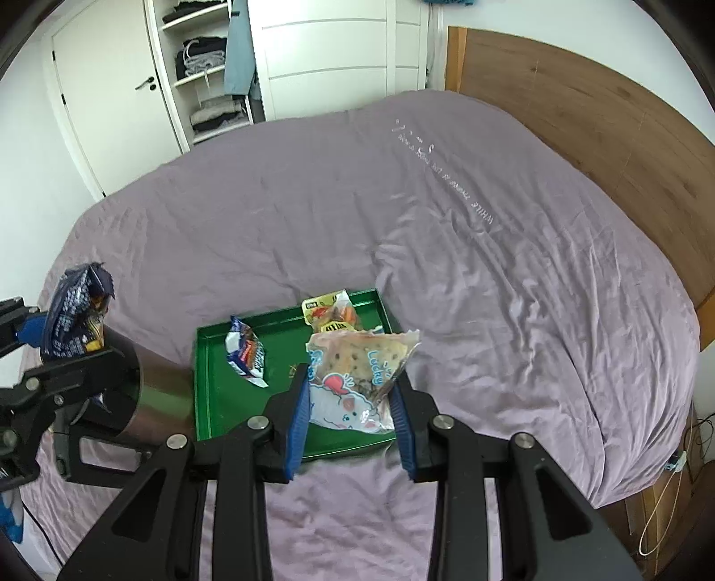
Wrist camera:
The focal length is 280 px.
Question: Estimate the distance from the camera to pixel (575, 235). In inches, please.
Answer: Measured from the camera, pixel (575, 235) is 14.2 inches away.

Question: Which is nearer to us in this shot, pixel (454, 326) or pixel (304, 82)?
Answer: When pixel (454, 326) and pixel (304, 82) are compared by distance to the camera, the closer is pixel (454, 326).

Question: What is the distance between the camera and pixel (306, 95) (inches)?
Answer: Measured from the camera, pixel (306, 95) is 42.8 inches away.

Question: What's the as-the-crow-flies distance from pixel (575, 235) to pixel (454, 326) (inches)?
Answer: The actual distance between pixel (575, 235) and pixel (454, 326) is close to 11.7 inches.

Question: Less than 9 inches between the lens and pixel (368, 409)? Return a boolean.
Answer: true

